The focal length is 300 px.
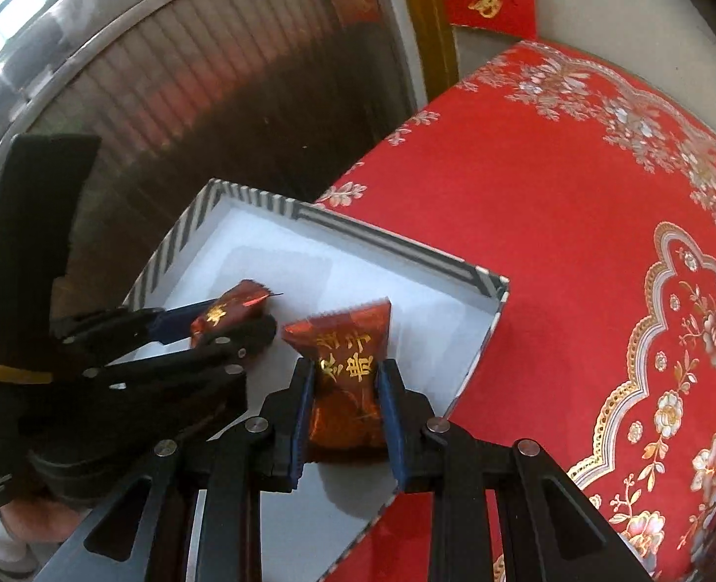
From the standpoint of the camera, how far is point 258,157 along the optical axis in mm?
357

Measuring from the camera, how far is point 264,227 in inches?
8.33

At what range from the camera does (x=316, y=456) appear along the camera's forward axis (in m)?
0.118

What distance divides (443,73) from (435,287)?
0.527 metres

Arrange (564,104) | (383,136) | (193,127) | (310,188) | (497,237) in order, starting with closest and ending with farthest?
(497,237) → (564,104) → (193,127) → (310,188) → (383,136)

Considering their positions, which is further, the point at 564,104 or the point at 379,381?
the point at 564,104

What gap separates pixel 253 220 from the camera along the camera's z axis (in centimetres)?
21.7

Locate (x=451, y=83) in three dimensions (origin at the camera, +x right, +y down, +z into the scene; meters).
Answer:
(0.190, -0.413, 0.481)

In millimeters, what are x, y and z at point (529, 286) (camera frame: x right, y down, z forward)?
(94, -3, 147)

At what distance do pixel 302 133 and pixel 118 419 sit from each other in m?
0.418

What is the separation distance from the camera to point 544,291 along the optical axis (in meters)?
0.144

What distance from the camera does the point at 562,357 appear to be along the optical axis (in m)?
0.127

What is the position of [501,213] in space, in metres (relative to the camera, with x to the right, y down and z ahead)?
(0.090, -0.048, 0.171)

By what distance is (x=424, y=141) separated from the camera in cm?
21.4

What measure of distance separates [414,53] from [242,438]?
1.892 feet

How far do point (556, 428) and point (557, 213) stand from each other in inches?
5.06

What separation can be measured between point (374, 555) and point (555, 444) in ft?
0.342

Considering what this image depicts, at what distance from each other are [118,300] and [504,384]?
0.409 metres

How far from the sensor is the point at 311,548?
114 millimetres

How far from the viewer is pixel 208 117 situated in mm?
277

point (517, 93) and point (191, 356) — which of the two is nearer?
point (191, 356)

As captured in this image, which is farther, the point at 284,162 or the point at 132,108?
the point at 284,162

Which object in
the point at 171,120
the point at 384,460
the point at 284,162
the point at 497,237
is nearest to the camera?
the point at 384,460
